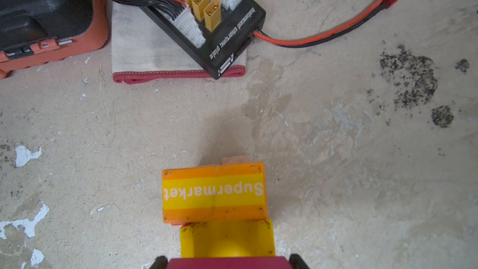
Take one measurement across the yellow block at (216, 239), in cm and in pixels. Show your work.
Physical size ≈ 5.7 cm
Endpoints: (180, 241), (273, 237)
Size in pixels = √((273 - 180)² + (241 - 237)²) = 93 px
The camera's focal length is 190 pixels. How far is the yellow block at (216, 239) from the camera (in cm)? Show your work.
Distance from the camera = focal length × physical size / size in pixels = 190 × 5.7 / 93 = 11.6 cm
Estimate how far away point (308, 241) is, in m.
0.17
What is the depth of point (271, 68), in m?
0.18
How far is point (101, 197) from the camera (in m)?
0.18
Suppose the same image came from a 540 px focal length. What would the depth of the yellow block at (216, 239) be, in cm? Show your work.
Distance from the camera = focal length × physical size / size in pixels = 540 × 5.7 / 93 = 33.1 cm
